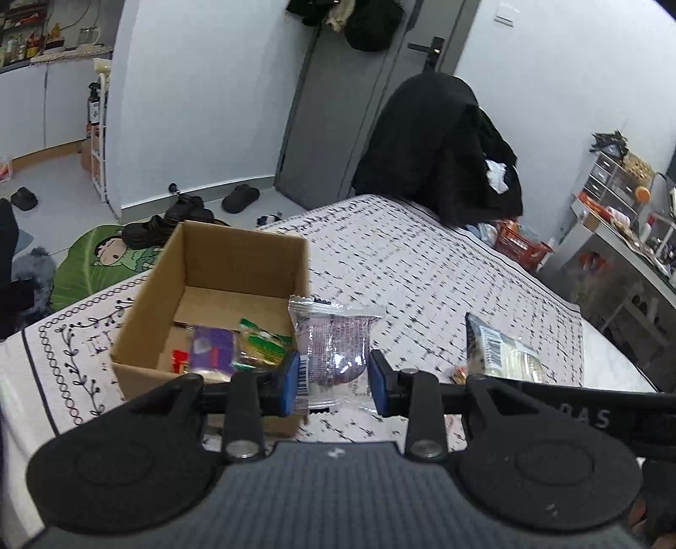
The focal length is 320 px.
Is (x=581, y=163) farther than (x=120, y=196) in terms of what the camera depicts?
No

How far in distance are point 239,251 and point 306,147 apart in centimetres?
138.2

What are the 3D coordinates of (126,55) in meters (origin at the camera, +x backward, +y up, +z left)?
(-0.728, 0.834, 0.764)

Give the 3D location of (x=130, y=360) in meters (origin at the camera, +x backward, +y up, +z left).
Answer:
(-0.215, -0.065, 0.169)

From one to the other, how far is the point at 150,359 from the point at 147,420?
241 mm

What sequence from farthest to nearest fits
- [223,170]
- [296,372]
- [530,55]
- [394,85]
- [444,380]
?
1. [223,170]
2. [394,85]
3. [530,55]
4. [444,380]
5. [296,372]

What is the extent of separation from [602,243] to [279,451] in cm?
117.3

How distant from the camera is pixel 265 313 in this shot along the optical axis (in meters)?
0.38

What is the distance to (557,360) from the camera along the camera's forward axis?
0.44 meters

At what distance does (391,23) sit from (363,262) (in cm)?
118.2

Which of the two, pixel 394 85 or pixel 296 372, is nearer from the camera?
pixel 296 372

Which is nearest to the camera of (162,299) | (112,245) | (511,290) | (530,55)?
(162,299)

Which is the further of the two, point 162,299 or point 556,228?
point 556,228

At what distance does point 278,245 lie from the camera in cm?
35.9

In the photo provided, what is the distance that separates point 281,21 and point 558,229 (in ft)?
4.92

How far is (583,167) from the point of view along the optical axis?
0.79m

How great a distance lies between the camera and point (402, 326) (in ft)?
1.42

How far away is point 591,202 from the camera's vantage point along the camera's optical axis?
67.1 centimetres

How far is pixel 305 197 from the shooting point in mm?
1676

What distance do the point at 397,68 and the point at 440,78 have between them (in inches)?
23.29

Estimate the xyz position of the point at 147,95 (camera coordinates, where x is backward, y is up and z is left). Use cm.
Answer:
(-90.4, 72.8, 73.3)

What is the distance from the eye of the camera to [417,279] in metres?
0.53

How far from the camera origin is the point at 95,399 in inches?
8.96
